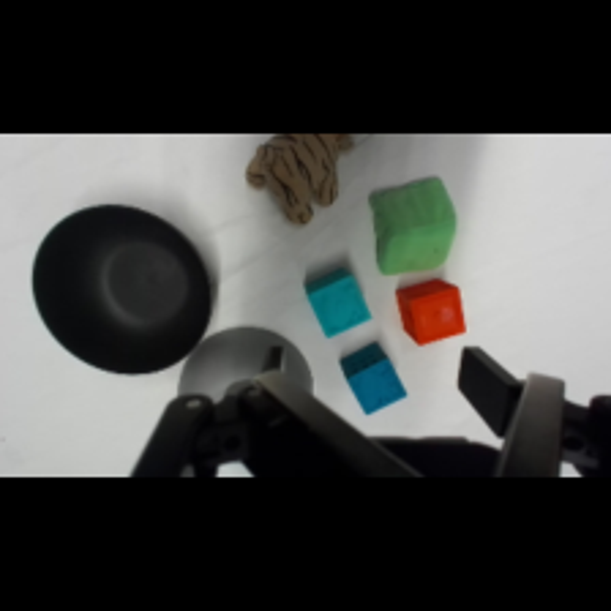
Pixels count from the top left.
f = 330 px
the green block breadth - 8.5 cm
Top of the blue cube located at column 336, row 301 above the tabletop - 4.9 cm
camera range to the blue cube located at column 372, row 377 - 39.0 cm
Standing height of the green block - 5.0 cm
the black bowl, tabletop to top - 5.3 cm
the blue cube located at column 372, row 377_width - 5.5 cm
